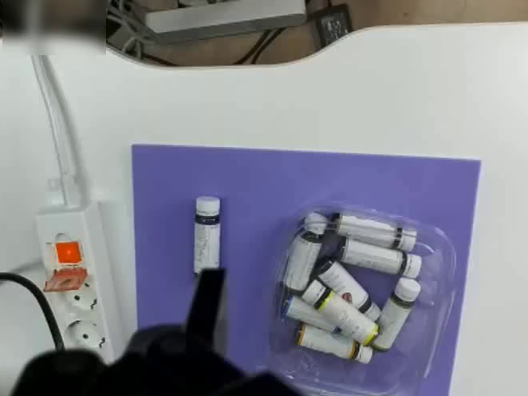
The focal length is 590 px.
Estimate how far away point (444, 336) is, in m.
0.59
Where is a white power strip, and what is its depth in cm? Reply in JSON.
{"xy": [71, 230], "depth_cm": 53.2}
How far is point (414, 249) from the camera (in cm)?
56.1
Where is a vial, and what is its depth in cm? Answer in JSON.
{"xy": [407, 288], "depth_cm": 55.2}
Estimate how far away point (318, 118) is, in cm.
53.6
